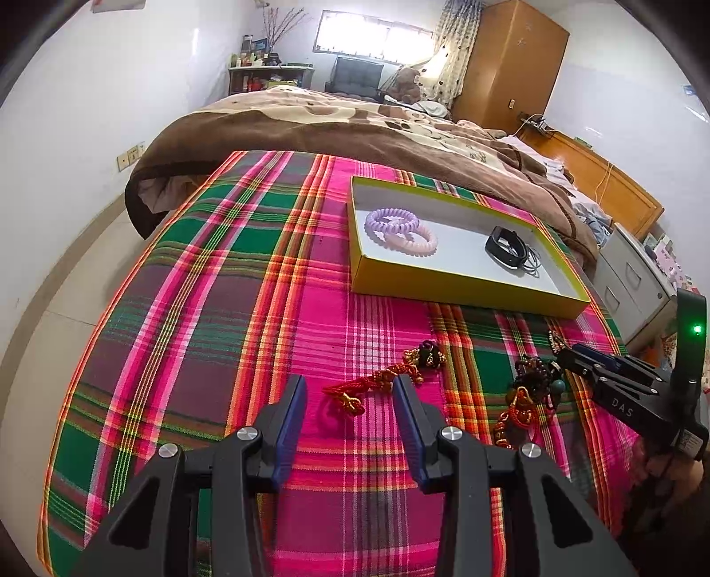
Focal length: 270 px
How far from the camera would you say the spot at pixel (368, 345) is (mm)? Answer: 175 mm
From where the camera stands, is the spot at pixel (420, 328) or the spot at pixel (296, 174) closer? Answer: the spot at pixel (420, 328)
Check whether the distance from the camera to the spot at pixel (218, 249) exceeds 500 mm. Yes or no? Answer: no
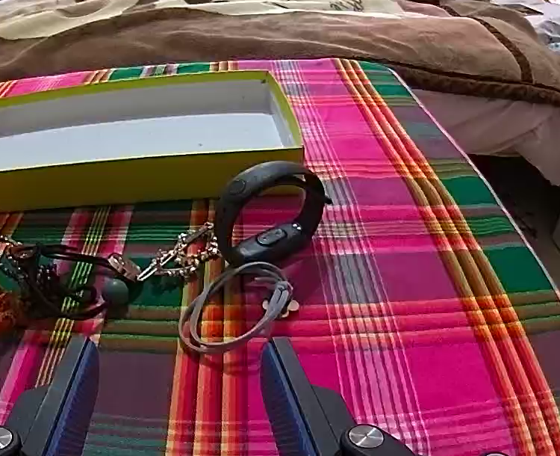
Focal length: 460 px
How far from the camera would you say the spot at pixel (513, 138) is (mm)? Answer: 865 mm
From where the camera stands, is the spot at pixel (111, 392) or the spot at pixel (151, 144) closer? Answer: the spot at pixel (111, 392)
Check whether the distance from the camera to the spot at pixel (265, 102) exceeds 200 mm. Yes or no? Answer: yes
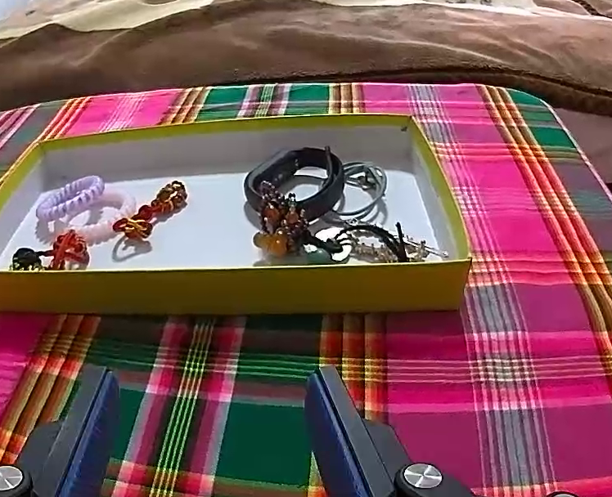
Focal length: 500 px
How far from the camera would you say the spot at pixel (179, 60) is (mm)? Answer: 748 mm
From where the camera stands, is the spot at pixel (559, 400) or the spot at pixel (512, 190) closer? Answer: the spot at pixel (559, 400)
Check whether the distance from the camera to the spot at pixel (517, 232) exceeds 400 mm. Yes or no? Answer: no
